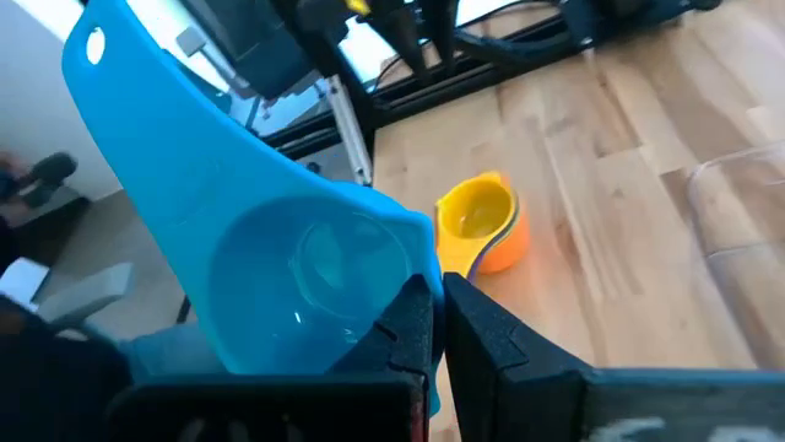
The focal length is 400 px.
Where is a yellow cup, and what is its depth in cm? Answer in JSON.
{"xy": [481, 222], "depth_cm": 39.3}
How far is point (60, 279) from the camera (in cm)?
270.7
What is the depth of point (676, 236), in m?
0.338
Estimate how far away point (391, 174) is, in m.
0.544
